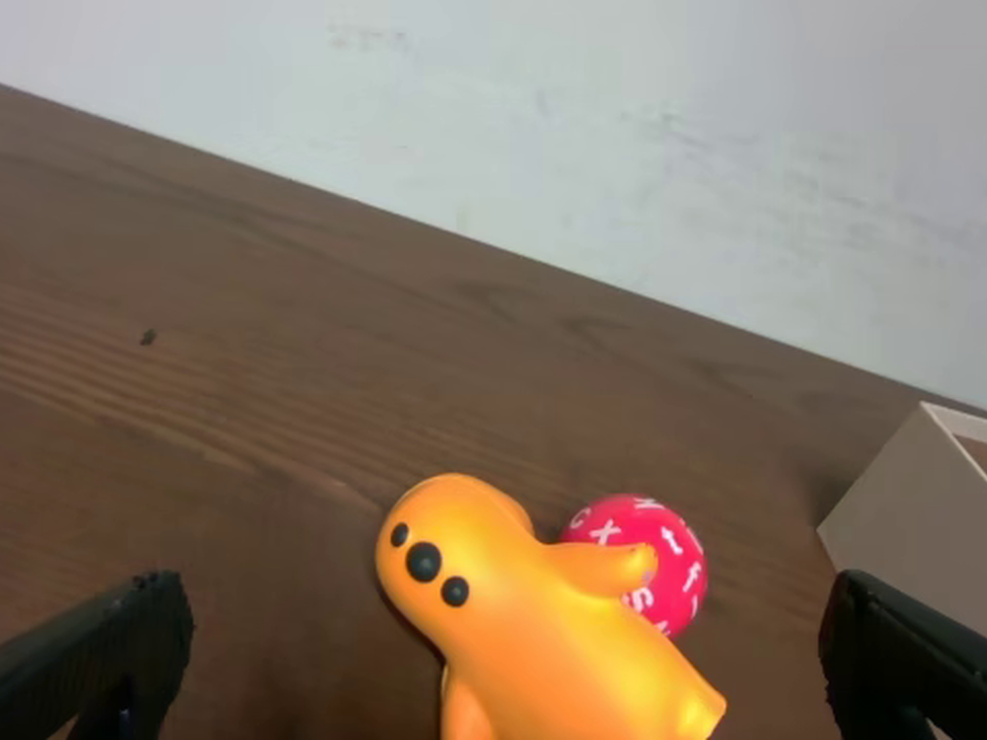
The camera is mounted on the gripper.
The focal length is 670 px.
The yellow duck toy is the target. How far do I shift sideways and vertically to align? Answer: It needs 0.023 metres to the right and 0.110 metres down.
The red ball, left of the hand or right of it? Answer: My answer: right.
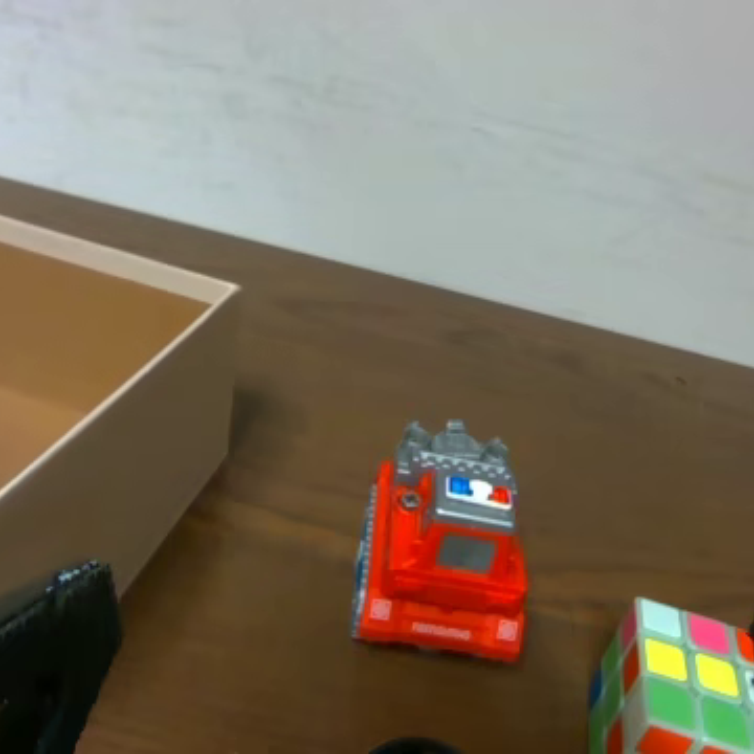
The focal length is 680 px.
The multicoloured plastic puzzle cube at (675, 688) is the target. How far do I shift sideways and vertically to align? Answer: It needs 0.082 metres to the right and 0.119 metres down.
